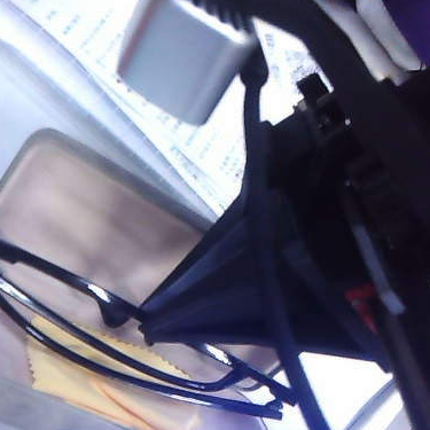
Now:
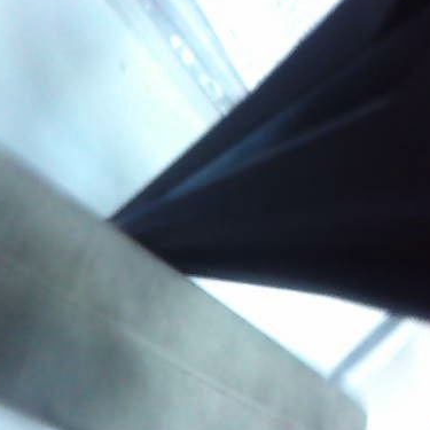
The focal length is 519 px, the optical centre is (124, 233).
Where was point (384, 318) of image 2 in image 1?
[380, 382]
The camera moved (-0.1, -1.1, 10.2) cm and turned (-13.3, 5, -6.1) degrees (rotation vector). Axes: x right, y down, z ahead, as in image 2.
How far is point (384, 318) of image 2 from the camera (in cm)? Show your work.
Same point in image 1: (380, 382)
Lens distortion: small
With the camera's turn undone = (380, 382) rotated by (13.3, -5, 6.1) degrees = (307, 277)
Parallax in x = 307 − 384 = -77 px
Pixels from centre = 307 − 124 = 183 px
Depth = (focal length × move right − pixels from centre × move ahead) / parallax = (519 × (-0.1) − 183 × 10.2) / (-77) = (-51.9 − 1866.6) / (-77) = -1918.5 / (-77) = 24.9 cm
